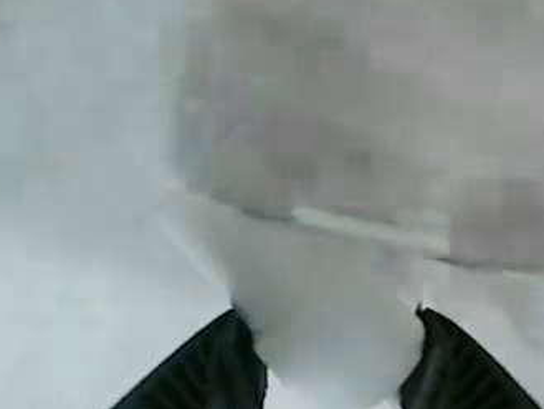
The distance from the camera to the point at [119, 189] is 14.9 cm.
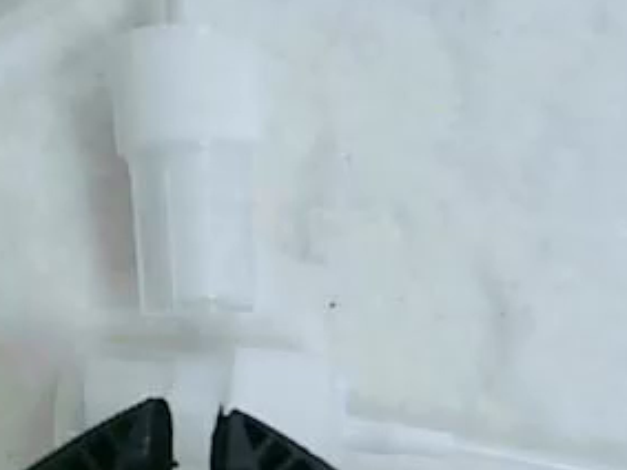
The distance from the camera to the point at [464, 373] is 19.2 cm.
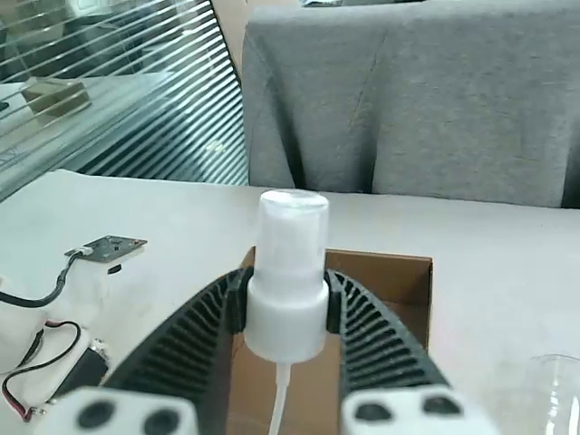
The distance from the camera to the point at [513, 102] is 41.7 cm.
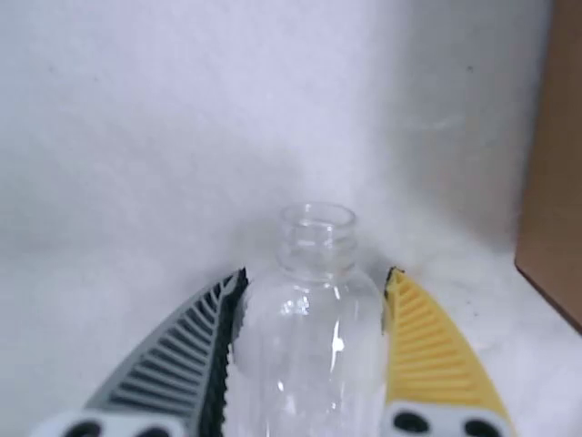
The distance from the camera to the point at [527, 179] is 11.8 cm.
